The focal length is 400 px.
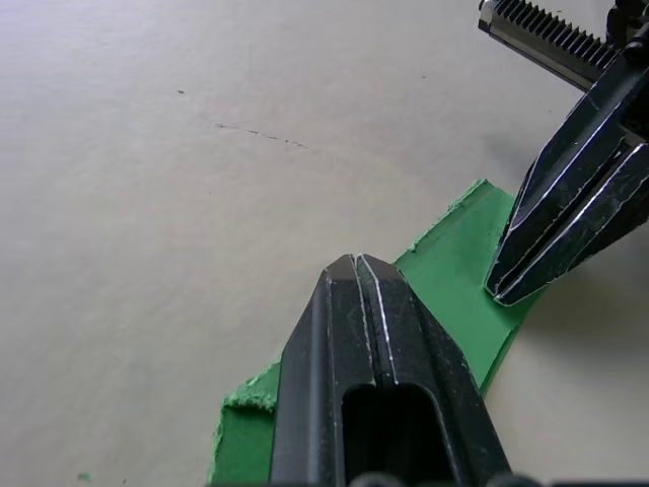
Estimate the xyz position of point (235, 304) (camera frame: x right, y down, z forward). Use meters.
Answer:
(-0.022, 0.015, 0.099)

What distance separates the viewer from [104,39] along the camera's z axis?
138 mm

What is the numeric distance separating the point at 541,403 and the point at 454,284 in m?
0.04

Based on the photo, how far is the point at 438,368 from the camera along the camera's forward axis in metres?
0.06

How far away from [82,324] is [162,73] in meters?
0.09

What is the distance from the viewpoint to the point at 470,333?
0.344 ft

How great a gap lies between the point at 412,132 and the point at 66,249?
0.12 m

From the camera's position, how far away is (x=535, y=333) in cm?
10.8

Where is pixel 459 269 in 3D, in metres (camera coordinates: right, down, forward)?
(0.039, 0.008, 0.115)

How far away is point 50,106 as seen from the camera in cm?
11.9

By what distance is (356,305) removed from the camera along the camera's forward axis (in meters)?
0.07

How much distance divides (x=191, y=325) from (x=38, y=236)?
0.05m

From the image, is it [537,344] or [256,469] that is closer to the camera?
[256,469]

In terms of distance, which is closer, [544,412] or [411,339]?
[411,339]

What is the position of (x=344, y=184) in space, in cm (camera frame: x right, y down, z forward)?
(0.6, -1.8, 12.8)

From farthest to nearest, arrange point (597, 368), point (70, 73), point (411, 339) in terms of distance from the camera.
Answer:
1. point (70, 73)
2. point (597, 368)
3. point (411, 339)

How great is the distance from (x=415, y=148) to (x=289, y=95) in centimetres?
4.9

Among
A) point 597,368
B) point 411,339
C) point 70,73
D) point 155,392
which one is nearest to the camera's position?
point 411,339

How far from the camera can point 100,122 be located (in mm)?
120

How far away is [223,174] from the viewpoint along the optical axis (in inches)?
4.78

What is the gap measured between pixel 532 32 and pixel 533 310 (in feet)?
0.30

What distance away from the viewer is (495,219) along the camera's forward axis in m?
0.13
